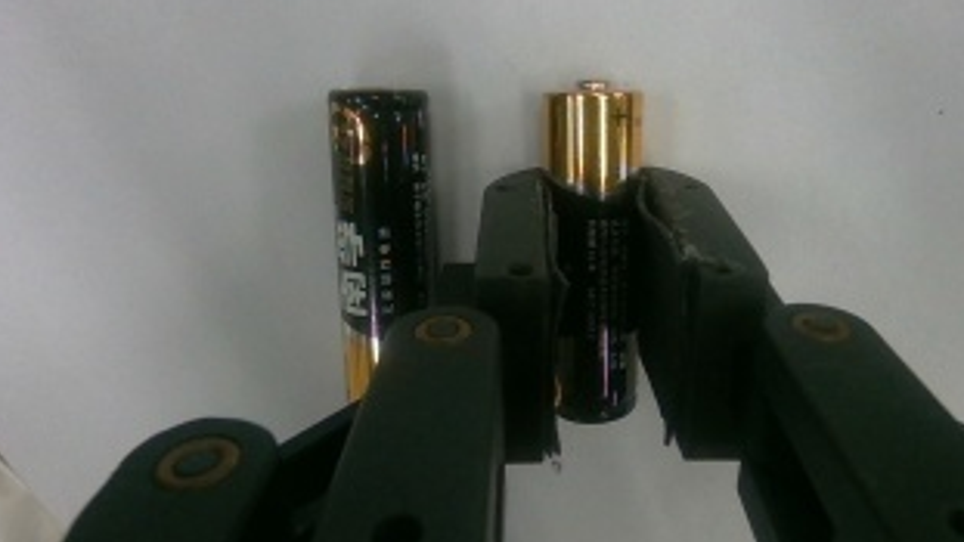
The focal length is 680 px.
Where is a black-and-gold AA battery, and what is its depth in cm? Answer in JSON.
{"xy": [376, 116], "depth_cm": 9.2}
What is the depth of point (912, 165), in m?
0.10
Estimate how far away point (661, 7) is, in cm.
10.0
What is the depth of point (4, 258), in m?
0.11
